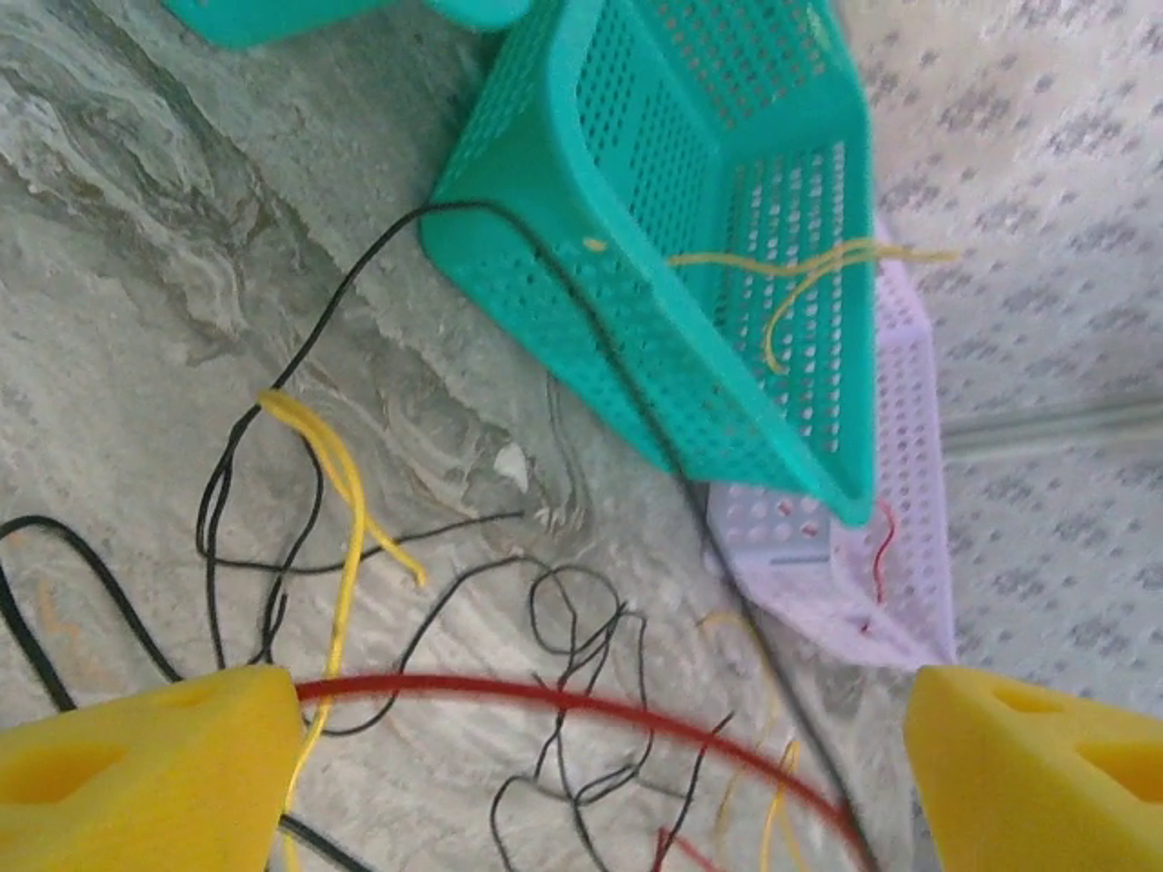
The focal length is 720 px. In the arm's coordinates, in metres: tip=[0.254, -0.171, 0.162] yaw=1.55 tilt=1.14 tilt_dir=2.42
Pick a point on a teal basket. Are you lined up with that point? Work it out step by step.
Teal basket: at (651, 128)
Where the gripper would land if lowered straight down: (118, 687)
Offset right in the picture ≈ 0.237 m
Offset up in the picture ≈ 0.335 m
Picture right, in the arm's axes = (cos(yaw), sin(yaw)) = (cos(1.55), sin(1.55)) = (0.021, 1.000)
Picture up, in the arm's axes = (-sin(yaw), cos(yaw)) = (-1.000, 0.021)
Move = offset right × picture right + offset up × picture up = 0.237 × (0.021, 1.000) + 0.335 × (-1.000, 0.021) = (-0.330, 0.244) m
Target = tip + move = (0.254, -0.171) + (-0.330, 0.244) = (-0.076, 0.073) m
Length of the move = √((-0.330)² + 0.244²) = 0.410 m
Lined up (within 0.02 m)? 0.410 ≥ 0.02, so no
